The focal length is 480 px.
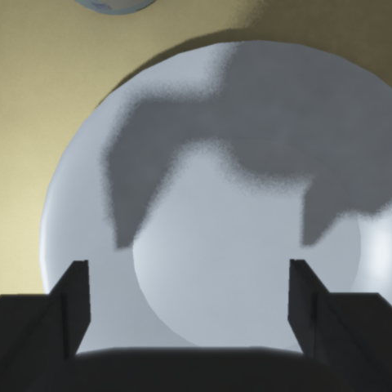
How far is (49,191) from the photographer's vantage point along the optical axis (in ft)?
0.639

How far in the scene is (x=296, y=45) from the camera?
183 mm

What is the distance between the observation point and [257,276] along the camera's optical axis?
0.215 meters

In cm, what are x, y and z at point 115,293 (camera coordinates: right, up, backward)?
(-3.5, -4.3, -21.2)

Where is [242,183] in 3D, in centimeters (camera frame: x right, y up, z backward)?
(2.0, 0.5, -20.5)

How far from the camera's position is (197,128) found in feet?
0.644

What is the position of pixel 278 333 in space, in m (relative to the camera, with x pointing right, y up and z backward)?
(0.037, -0.063, -0.221)

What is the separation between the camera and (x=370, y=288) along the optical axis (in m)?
0.213

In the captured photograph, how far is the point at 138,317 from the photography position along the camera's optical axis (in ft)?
0.709

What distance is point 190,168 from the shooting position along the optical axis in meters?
0.204

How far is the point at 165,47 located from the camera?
0.197m

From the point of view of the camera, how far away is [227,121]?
196mm
